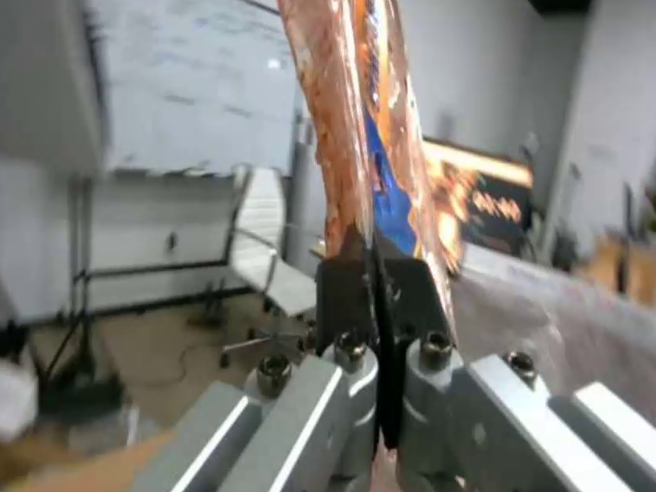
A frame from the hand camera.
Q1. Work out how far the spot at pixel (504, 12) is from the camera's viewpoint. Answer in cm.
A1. 480.6 centimetres

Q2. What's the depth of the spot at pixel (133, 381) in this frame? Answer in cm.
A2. 217.6 centimetres

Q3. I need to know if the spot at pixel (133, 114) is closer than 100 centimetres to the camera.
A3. no

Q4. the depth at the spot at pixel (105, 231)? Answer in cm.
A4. 259.0 centimetres

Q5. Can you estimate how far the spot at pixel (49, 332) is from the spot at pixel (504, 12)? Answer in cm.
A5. 540.0 centimetres

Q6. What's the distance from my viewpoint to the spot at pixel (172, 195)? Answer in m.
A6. 2.874 metres

